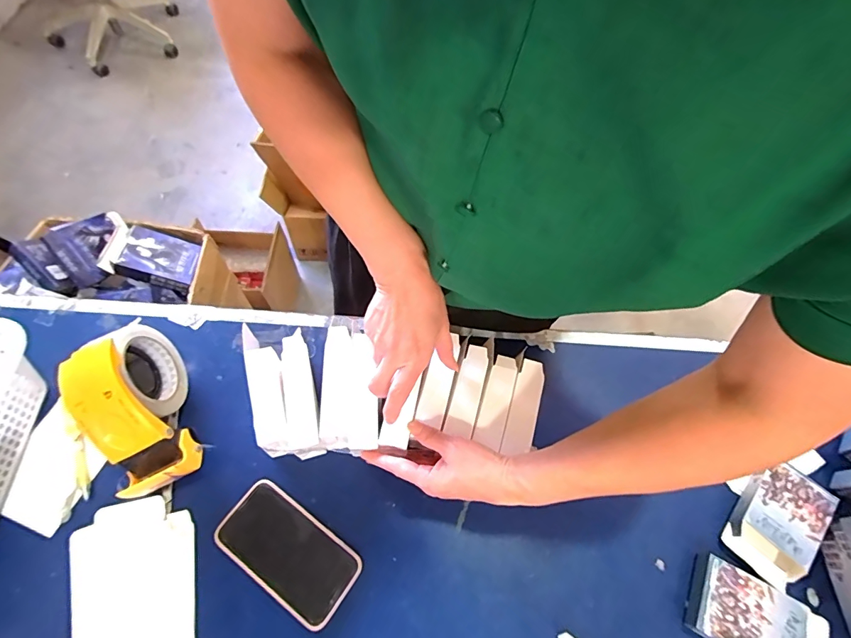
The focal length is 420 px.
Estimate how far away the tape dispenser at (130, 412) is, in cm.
46.0
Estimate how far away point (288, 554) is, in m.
0.448
